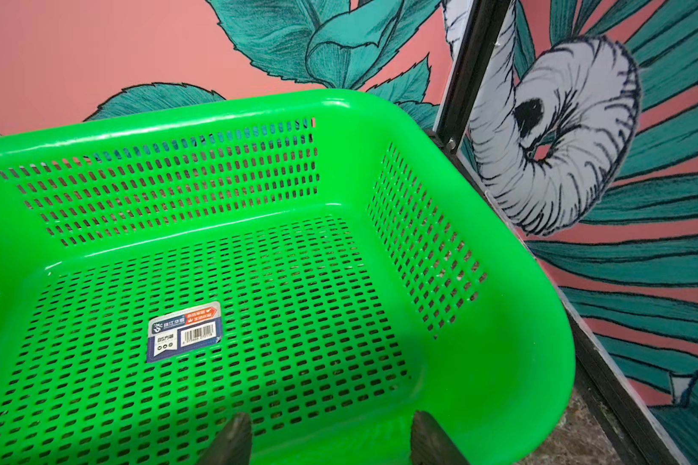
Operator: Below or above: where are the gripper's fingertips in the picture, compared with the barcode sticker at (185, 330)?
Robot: Below
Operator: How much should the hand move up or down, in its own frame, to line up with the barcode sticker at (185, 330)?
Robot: Down by 5.1 centimeters
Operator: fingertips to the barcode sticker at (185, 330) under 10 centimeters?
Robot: No
